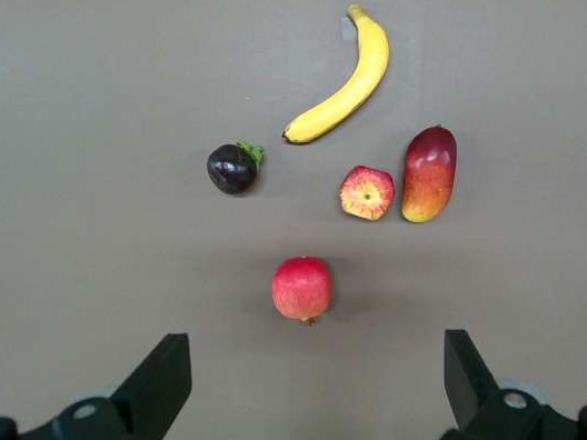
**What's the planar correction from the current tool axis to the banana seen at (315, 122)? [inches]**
left: 1.2 inches / up: 3.8 inches

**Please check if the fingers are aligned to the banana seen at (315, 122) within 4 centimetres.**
no

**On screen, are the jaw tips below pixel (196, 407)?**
no

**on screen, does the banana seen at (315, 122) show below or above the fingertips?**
above

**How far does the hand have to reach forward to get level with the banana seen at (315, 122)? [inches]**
14.9 inches

